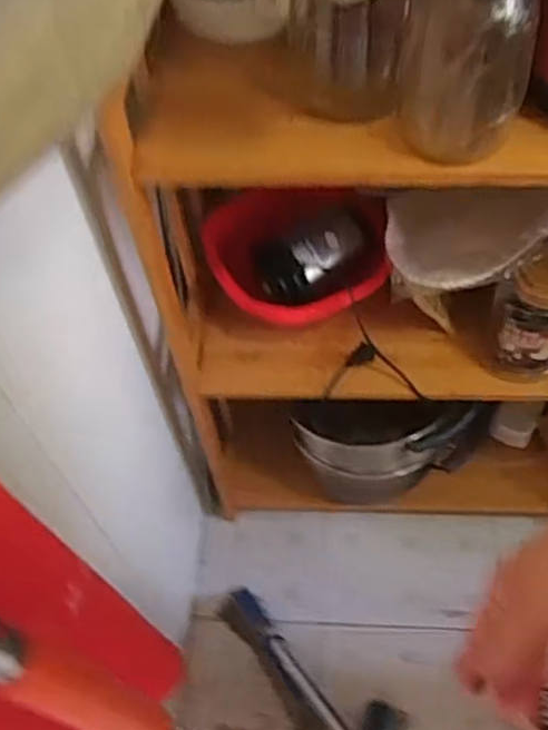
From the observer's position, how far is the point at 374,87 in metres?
0.681

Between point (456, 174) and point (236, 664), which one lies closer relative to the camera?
point (456, 174)

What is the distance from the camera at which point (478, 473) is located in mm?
1181

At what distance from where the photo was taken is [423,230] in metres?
0.887

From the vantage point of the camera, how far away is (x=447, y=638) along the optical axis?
3.584ft

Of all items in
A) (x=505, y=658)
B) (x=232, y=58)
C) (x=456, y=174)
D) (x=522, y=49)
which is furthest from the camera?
(x=232, y=58)

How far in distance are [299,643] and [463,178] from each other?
30.48 inches

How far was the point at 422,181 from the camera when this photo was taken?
0.651 m

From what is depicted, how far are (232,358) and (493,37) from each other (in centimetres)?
49.7

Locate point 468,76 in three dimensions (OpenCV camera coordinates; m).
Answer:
(0.147, -0.210, 0.576)

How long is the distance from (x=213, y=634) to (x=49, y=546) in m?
0.738

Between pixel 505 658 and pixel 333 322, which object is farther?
pixel 333 322

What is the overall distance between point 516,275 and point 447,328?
0.520ft

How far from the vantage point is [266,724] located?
1025 millimetres

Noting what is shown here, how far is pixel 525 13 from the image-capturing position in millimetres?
563

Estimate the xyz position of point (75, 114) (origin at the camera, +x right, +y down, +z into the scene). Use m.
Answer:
(-0.097, -0.120, 0.387)

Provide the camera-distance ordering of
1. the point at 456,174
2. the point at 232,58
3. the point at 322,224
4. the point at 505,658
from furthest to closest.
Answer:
1. the point at 322,224
2. the point at 232,58
3. the point at 456,174
4. the point at 505,658

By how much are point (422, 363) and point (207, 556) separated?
518 mm

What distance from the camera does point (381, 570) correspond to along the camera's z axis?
3.868 ft

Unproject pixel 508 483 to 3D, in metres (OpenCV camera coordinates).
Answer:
(0.397, 0.202, 1.169)

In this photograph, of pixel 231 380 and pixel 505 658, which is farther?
pixel 231 380

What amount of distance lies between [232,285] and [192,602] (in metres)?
0.523

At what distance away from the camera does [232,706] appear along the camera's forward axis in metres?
1.049
